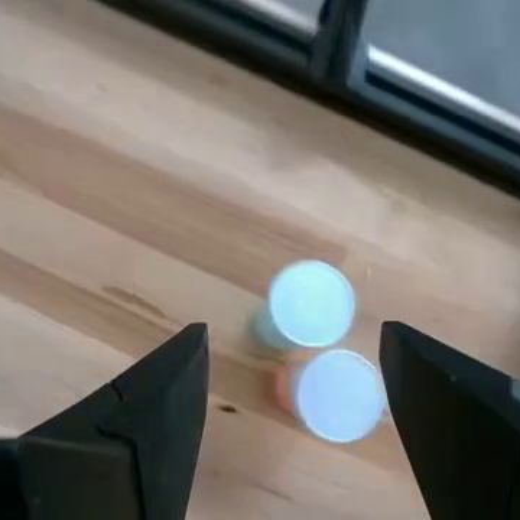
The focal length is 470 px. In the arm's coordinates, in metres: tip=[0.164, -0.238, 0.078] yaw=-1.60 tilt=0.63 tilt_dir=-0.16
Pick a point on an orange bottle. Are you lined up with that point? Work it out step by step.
Orange bottle: pixel (335, 393)
Going straight down, the gripper lands at: (284, 347)
Gap right in the image ~ 0.014 m
Gap up in the image ~ -0.014 m
Image right, in the arm's axes = (cos(yaw), sin(yaw)) = (cos(-1.60), sin(-1.60)) = (-0.029, -1.000)
Image up, in the arm's axes = (-sin(yaw), cos(yaw)) = (1.000, -0.029)
Move = gap right * image right + gap up * image up = 0.014 * (-0.029, -1.000) + (-0.014) * (1.000, -0.029) = (-0.014, -0.014) m
New position = tip + move = (0.164, -0.238) + (-0.014, -0.014) = (0.150, -0.252) m
Distance to move = sqrt((-0.014)**2 + (-0.014)**2) = 0.01980 m
Lined up (within 0.02 m)? 0.01980 < 0.02, so yes
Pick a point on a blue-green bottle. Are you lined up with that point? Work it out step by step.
Blue-green bottle: pixel (309, 305)
Going straight down, the gripper lands at: (284, 347)
Gap right in the image ~ 0.008 m
Gap up in the image ~ 0.012 m
Image right, in the arm's axes = (cos(yaw), sin(yaw)) = (cos(-1.60), sin(-1.60)) = (-0.029, -1.000)
Image up, in the arm's axes = (-sin(yaw), cos(yaw)) = (1.000, -0.029)
Move = gap right * image right + gap up * image up = 0.008 * (-0.029, -1.000) + 0.012 * (1.000, -0.029) = (0.012, -0.008) m
New position = tip + move = (0.164, -0.238) + (0.012, -0.008) = (0.176, -0.246) m
Distance to move = sqrt(0.012**2 + (-0.008)**2) = 0.014 m
Lined up (within 0.02 m)? 0.014 < 0.02, so yes
